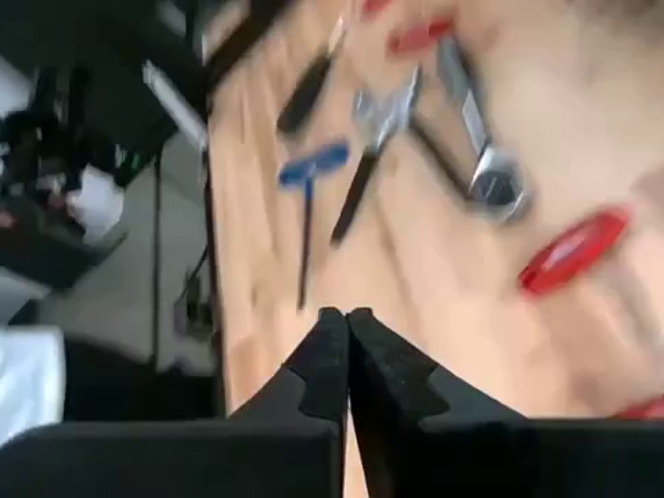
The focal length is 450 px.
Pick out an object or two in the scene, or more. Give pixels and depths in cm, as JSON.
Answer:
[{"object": "wrench", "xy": [484, 170], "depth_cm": 34.8}, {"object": "hex key", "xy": [310, 170], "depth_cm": 51.0}]

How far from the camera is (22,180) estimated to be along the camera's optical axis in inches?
26.81

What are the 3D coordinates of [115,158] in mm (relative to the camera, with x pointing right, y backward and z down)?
(-428, -855, -179)

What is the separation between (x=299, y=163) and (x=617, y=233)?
33.9 cm

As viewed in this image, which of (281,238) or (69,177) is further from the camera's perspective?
(69,177)

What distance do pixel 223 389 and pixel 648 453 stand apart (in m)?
0.49

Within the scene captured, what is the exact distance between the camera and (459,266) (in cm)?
35.4

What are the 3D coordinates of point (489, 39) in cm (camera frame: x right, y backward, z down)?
(13.9, -40.6, -18.7)

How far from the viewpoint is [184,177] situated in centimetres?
249.0

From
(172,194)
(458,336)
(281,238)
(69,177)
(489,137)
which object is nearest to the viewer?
(458,336)

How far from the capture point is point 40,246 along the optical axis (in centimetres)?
280.2

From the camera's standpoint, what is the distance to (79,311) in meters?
2.90

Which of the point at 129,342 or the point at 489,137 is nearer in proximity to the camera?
the point at 489,137

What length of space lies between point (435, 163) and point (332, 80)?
20.8cm

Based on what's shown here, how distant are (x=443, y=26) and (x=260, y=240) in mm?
295

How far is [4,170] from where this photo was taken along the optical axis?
67.6cm

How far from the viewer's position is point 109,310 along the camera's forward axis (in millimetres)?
2581

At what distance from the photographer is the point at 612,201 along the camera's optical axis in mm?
300
